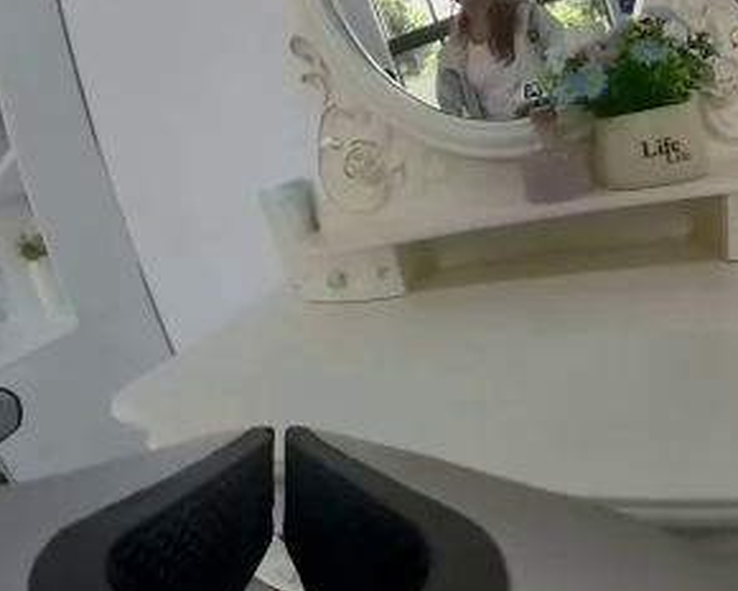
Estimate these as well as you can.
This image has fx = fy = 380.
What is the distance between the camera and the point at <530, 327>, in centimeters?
Close to 38.5 centimeters.
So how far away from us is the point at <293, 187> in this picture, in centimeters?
63.0 centimeters from the camera.
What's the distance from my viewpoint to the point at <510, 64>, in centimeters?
Close to 45.7 centimeters.
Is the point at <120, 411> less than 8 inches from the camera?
No
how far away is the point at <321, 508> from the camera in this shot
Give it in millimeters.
The depth is 87 millimeters.
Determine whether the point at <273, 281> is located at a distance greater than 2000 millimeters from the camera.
No
